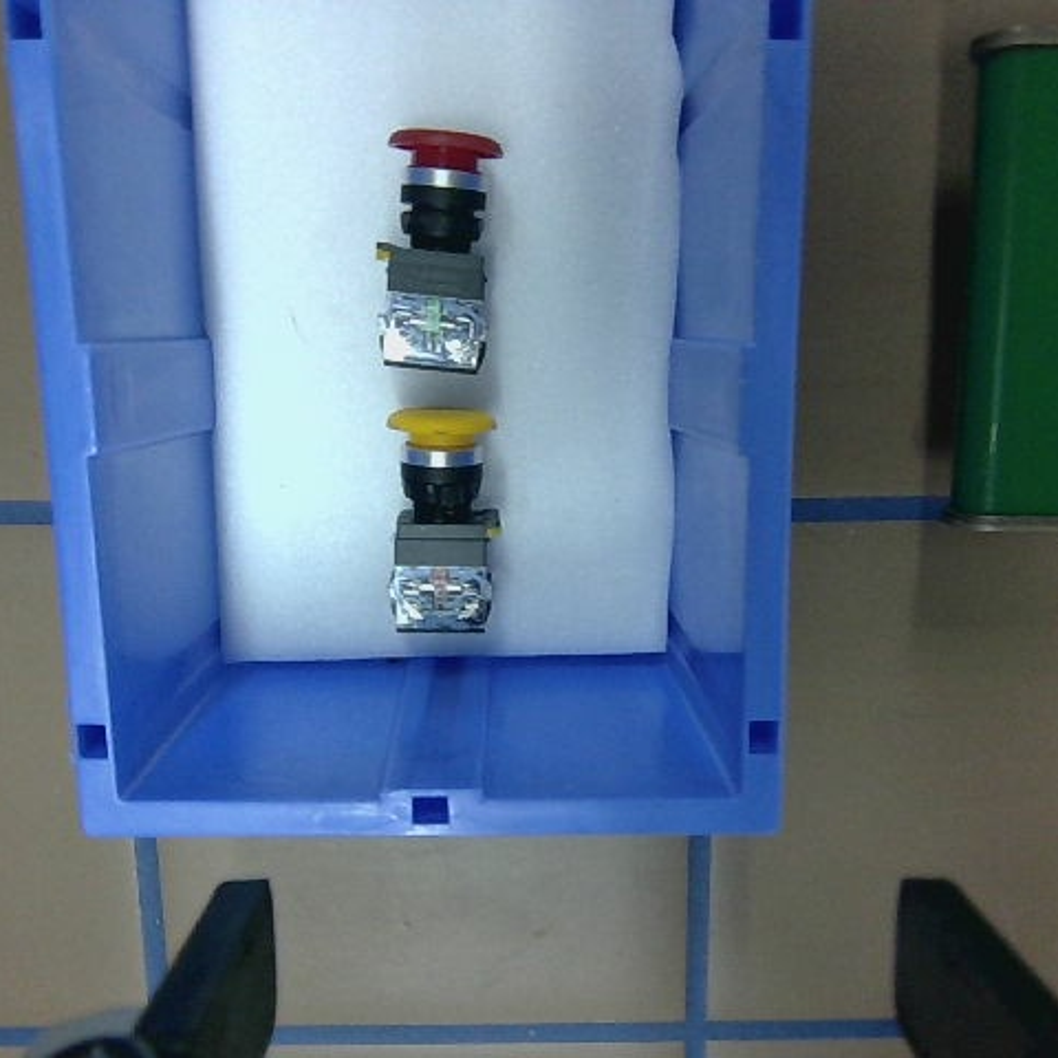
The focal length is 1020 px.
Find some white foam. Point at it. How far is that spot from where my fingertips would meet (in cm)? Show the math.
Where the fingertips would meet: pixel (594, 899), depth ≈ 16.0 cm
White foam: pixel (305, 82), depth ≈ 35.7 cm
Ahead = object depth - fingertip depth = 35.7 - 16.0 = 19.7 cm
Right of the fingertips ≈ -8.6 cm
Down from the fingertips ≈ -21.5 cm
Straight-line distance = sqrt(ahead^2 + right^2 + down^2) = sqrt(19.7^2 + (-8.6)^2 + (-21.5)^2) = 30.4 cm
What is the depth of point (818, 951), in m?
0.46
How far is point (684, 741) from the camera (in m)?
0.33
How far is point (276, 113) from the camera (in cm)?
35.9
